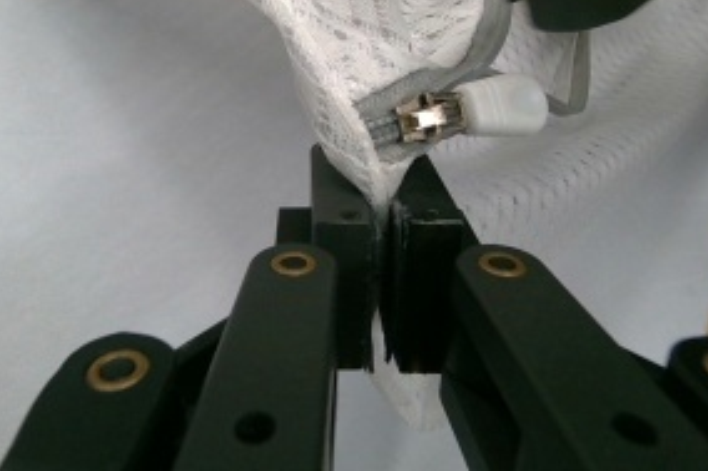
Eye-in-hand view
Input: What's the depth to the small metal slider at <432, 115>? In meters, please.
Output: 0.096 m
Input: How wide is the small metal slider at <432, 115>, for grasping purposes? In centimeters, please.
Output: 1.1 cm
